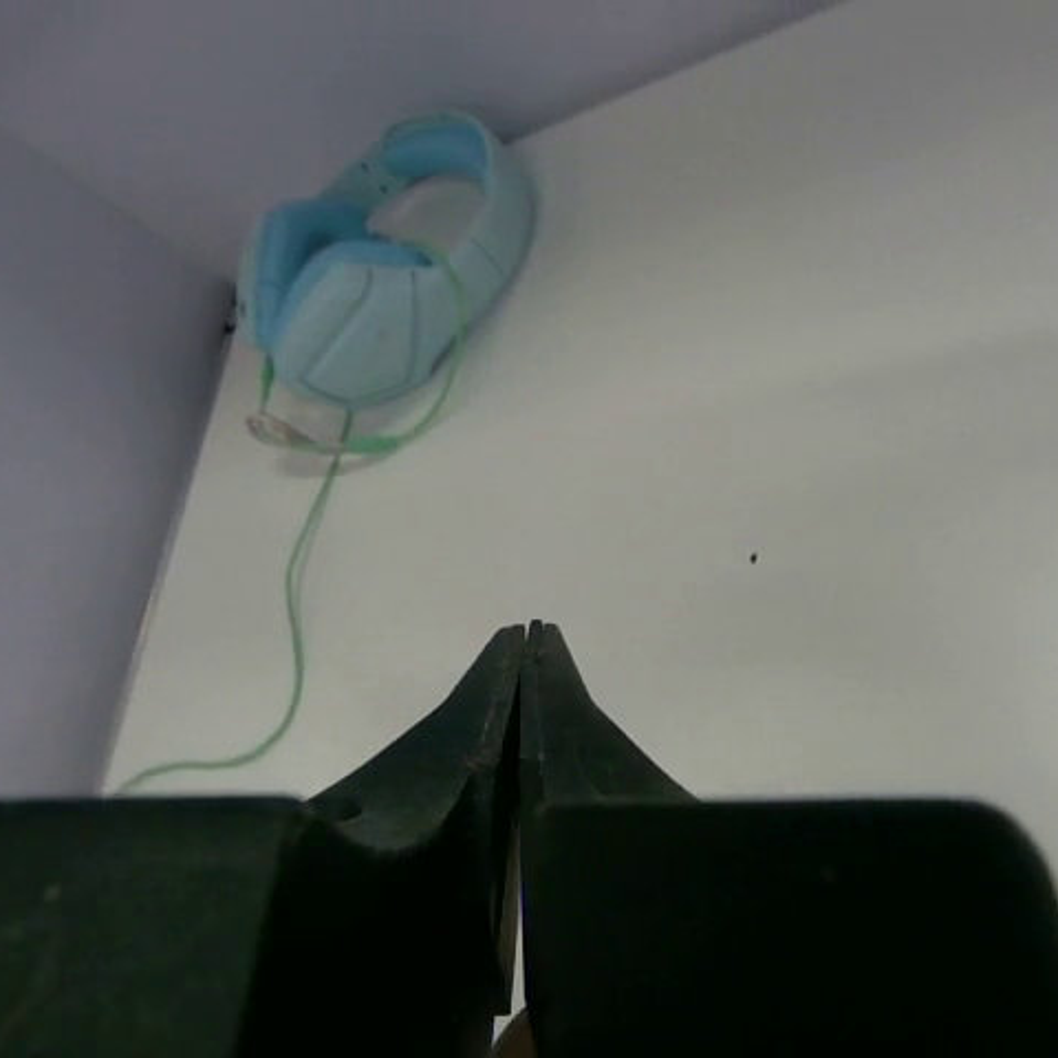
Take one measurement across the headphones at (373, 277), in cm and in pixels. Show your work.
True span ≈ 19.6 cm
Edges: (265, 353), (524, 174)
Span in pixels = √((524 - 265)² + (353 - 174)²) = 315 px
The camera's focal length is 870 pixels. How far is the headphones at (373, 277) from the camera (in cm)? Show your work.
Depth = focal length · true span / span in pixels = 870 · 19.6 / 315 = 54.1 cm
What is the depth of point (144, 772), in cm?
58.4
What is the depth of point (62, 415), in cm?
68.1
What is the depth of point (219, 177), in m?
0.685
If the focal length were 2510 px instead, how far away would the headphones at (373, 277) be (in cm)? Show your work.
Depth = focal length · true span / span in pixels = 2510 · 19.6 / 315 = 156.2 cm
